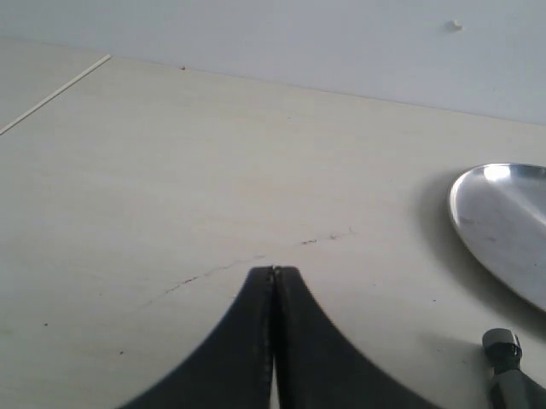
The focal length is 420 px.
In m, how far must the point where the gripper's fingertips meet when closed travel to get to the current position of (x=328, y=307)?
0.220

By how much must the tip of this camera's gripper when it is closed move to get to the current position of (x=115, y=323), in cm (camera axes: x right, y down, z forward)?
(-11.2, 6.6, 17.9)

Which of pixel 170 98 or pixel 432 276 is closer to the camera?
pixel 432 276

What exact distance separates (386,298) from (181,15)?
0.515 meters

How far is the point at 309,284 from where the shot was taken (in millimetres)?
344

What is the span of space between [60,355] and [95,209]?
15.0cm

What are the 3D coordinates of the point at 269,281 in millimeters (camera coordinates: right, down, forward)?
(-1, 24, 104)

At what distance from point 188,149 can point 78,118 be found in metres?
0.151

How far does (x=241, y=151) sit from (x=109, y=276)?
0.223 m

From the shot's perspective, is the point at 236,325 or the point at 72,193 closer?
the point at 236,325

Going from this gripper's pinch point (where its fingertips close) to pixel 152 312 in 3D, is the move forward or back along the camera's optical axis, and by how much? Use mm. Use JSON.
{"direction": "forward", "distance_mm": 189}

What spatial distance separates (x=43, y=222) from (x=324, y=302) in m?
0.253

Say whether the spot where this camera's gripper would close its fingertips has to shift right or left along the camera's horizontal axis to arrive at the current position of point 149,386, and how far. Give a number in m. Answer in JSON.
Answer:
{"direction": "left", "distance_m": 0.078}

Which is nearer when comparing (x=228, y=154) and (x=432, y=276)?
(x=432, y=276)

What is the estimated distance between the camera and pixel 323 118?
59.2 centimetres

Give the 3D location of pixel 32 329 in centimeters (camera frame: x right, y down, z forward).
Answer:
(-16.3, 9.8, 28.9)

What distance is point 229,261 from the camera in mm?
356

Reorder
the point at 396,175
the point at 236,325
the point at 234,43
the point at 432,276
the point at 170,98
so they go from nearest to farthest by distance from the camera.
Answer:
1. the point at 236,325
2. the point at 432,276
3. the point at 396,175
4. the point at 170,98
5. the point at 234,43

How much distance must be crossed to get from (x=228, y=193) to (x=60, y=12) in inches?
18.55

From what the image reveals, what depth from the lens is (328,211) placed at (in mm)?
423

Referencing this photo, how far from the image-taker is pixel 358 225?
410 millimetres

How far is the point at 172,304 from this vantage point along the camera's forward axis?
0.316m

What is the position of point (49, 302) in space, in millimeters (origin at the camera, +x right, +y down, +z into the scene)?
(-161, 85, 307)

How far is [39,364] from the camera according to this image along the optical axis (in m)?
0.270

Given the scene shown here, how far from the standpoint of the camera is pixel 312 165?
0.491m

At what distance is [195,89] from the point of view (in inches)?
24.73

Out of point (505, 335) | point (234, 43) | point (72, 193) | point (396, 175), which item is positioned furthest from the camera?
point (234, 43)
